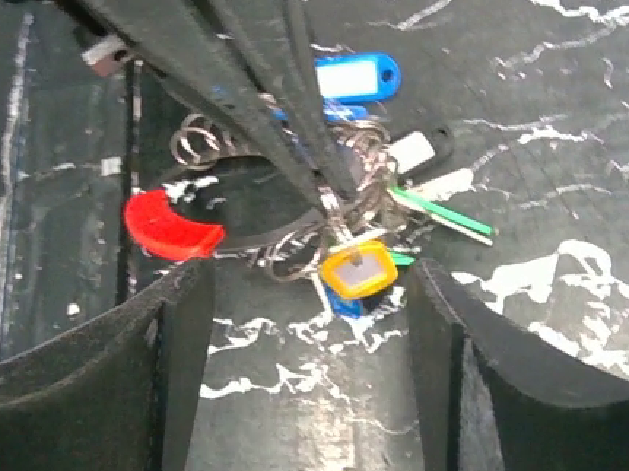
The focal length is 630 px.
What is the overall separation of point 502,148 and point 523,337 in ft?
0.656

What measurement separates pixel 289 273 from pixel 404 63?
0.376 feet

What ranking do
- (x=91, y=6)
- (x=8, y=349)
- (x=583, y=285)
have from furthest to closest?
(x=8, y=349)
(x=583, y=285)
(x=91, y=6)

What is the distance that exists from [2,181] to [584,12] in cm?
30.9

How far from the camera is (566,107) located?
0.897 feet

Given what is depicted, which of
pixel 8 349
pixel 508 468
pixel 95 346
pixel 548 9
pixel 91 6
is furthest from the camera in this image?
pixel 8 349

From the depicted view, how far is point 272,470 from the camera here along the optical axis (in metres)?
0.271

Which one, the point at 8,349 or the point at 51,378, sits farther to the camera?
the point at 8,349

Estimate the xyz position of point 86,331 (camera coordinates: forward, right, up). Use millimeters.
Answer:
(100, -35, -15)

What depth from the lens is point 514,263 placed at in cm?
26.4

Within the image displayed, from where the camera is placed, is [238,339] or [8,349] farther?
[8,349]

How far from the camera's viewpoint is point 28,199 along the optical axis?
13.38 inches

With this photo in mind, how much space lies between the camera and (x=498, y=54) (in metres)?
0.288

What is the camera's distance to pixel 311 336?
280 mm

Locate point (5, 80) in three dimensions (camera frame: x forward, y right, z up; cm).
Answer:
(36.3, -17.7, 8.9)

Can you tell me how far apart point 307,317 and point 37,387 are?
0.210 m

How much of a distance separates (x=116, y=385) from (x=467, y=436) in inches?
1.74

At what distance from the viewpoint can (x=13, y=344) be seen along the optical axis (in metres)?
0.321

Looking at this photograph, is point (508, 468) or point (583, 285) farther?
point (583, 285)

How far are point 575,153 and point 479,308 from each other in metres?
0.190

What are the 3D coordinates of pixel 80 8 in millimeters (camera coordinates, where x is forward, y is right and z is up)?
(188, -70, 68)

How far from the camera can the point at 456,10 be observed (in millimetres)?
299

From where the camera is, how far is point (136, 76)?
34.2cm
